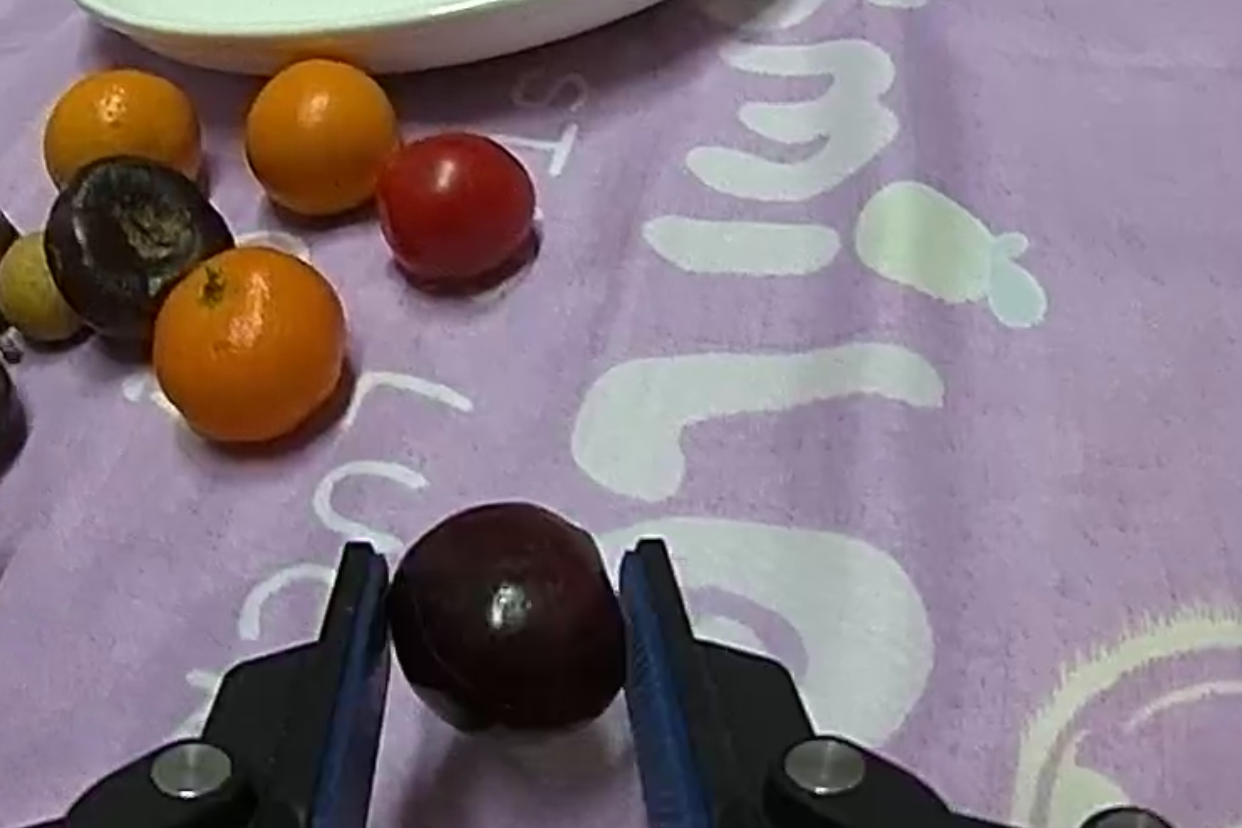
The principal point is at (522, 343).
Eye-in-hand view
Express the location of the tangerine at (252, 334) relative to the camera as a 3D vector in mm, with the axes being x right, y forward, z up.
(-47, 182, -4)
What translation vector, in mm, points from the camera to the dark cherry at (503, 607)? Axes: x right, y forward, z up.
(-1, 112, -33)
